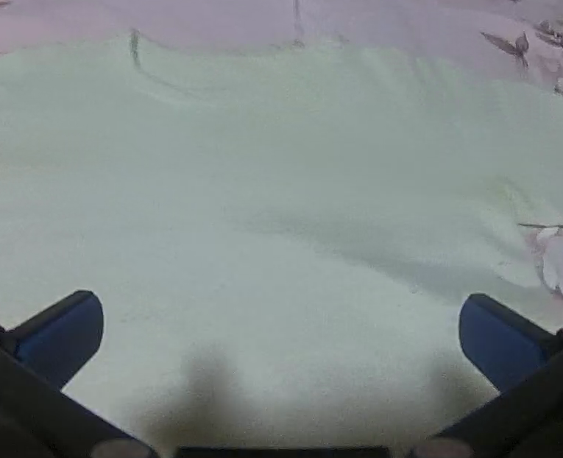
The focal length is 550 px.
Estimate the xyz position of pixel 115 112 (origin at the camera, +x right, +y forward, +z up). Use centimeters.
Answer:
(-11.4, 35.9, 7.8)

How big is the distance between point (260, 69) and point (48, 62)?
171 millimetres

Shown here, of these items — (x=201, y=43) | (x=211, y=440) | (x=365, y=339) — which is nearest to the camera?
(x=211, y=440)

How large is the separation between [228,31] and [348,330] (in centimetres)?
28.1

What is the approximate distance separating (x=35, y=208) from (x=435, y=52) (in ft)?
1.075

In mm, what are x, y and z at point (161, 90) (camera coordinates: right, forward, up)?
(-86, 376, 97)

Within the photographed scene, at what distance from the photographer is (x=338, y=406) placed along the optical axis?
0.237 meters

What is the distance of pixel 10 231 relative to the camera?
287 mm

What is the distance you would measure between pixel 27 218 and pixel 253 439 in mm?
179

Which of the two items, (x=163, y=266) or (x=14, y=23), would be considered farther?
(x=14, y=23)

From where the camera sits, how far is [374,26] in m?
0.447

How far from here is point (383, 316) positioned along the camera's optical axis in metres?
0.267

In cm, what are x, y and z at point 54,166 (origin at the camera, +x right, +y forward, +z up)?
(-14.3, 32.4, 3.7)

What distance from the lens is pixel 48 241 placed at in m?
0.285

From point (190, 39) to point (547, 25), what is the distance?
0.352 meters

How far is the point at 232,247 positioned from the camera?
291 mm

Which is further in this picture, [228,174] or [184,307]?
[228,174]

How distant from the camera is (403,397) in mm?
240

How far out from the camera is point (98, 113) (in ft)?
1.177

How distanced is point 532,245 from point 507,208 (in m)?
0.030

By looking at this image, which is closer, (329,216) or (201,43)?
(329,216)

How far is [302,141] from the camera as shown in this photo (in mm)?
346

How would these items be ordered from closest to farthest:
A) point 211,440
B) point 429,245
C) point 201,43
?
1. point 211,440
2. point 429,245
3. point 201,43
